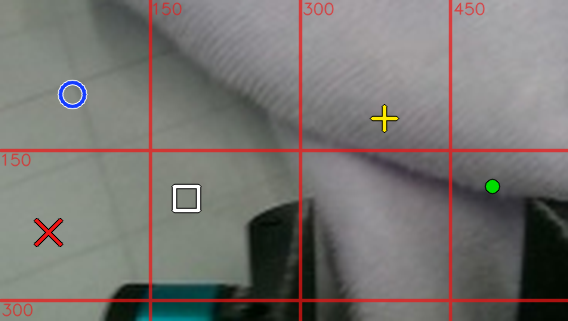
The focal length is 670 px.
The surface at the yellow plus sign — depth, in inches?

5

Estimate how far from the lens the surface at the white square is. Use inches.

5

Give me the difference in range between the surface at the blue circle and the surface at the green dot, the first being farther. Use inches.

2

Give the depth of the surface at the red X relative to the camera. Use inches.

5

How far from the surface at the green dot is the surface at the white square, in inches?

2

